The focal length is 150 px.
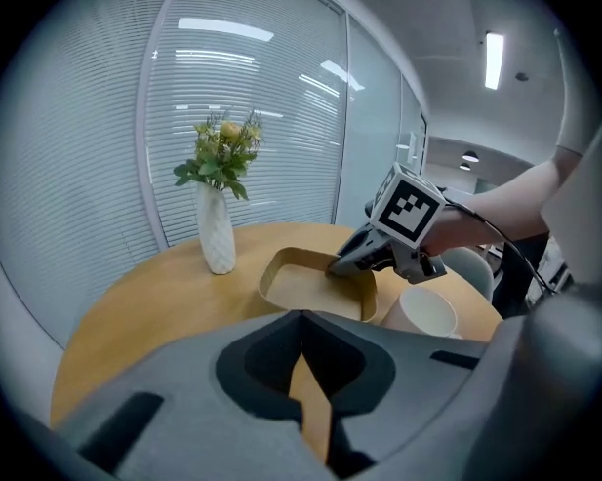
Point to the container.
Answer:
[303,284]

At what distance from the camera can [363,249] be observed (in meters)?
0.20

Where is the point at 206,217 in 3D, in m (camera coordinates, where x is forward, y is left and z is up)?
(0.293, 0.211, 0.052)

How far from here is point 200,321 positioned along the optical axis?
0.21m

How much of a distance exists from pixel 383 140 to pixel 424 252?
1.54 meters

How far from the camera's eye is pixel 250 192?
66.2 centimetres

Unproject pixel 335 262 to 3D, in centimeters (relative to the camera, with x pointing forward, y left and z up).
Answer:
(24.5, -5.8, -3.8)

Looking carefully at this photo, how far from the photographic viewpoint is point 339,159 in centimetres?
92.8

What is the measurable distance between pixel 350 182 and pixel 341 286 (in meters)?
1.07

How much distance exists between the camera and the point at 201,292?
269 mm

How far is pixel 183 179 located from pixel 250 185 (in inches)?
15.49

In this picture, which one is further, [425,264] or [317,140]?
[317,140]

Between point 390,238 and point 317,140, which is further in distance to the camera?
point 317,140

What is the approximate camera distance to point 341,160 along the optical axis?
0.94 m

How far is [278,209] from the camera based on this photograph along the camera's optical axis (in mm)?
806

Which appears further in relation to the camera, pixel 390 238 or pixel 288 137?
pixel 288 137

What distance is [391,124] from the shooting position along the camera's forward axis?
1137 mm

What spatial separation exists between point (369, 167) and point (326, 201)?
1.964ft
